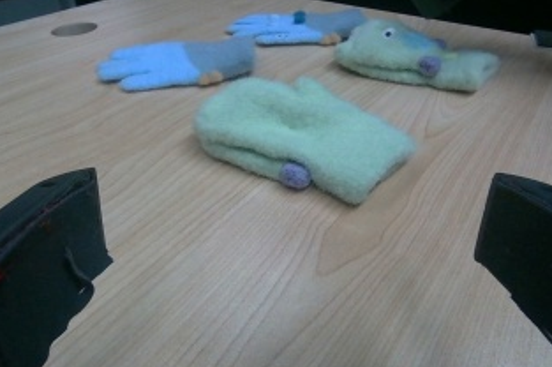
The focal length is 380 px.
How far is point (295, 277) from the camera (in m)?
0.154
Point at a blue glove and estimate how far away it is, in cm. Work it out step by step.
Position in the image: (164, 64)
Edge pixels: (97, 70), (252, 58)
Apparent size = sqrt((252 - 97)^2 + (70 - 58)^2) = 155 px
True size ≈ 12.7 cm
Depth = focal length * true size / apparent size = 380 * 12.7 / 155 = 31.1 cm
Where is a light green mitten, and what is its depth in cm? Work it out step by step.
Position in the image: (281, 129)
Edge pixels: (211, 98), (394, 170)
Apparent size = sqrt((394 - 211)^2 + (170 - 98)^2) = 197 px
True size ≈ 10.8 cm
Depth = focal length * true size / apparent size = 380 * 10.8 / 197 = 20.8 cm
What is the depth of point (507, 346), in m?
0.130
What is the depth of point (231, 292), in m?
0.149
